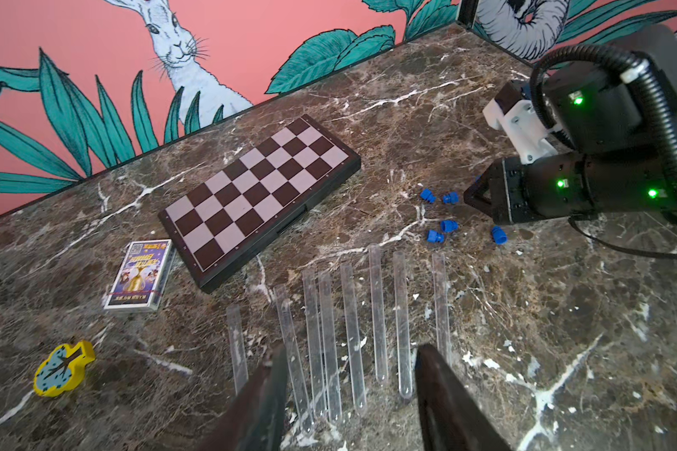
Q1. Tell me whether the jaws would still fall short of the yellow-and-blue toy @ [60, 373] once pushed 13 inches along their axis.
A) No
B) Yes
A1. A

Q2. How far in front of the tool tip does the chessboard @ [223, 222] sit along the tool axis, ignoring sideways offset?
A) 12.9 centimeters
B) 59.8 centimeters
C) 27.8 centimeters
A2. C

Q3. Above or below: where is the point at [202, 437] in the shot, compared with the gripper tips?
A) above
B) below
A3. B

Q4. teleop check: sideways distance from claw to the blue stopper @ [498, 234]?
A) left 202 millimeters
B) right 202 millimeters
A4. B

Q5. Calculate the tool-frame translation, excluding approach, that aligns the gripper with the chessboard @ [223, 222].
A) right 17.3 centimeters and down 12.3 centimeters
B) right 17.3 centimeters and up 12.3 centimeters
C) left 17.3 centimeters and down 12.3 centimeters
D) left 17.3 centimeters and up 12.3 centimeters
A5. C

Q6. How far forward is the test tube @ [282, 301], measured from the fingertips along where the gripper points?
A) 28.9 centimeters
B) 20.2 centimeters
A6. B

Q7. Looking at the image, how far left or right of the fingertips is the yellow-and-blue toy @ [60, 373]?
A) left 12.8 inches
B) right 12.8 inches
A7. A

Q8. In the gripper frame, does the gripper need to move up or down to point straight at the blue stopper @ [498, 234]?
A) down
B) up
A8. A

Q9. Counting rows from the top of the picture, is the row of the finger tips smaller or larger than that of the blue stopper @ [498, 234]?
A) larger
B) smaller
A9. A

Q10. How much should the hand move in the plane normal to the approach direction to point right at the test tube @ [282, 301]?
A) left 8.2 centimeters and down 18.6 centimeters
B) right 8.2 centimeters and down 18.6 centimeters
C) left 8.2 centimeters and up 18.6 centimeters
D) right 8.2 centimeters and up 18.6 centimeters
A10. A

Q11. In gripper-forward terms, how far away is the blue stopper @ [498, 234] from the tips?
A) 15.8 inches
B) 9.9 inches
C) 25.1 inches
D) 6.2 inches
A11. B

